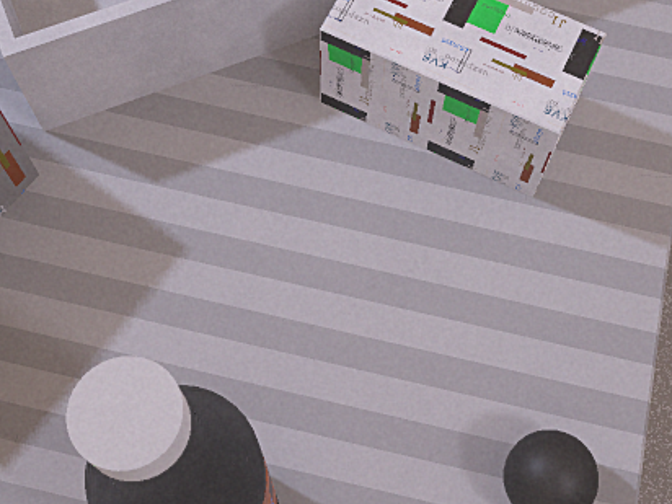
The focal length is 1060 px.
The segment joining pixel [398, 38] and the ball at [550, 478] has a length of 21.4 centimeters.
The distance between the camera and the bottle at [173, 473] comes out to 30.1 centimeters.
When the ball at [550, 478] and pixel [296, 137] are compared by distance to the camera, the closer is the ball at [550, 478].
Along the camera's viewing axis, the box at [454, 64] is 49.8 centimeters out.
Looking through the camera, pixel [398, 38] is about 50.3 centimeters away.
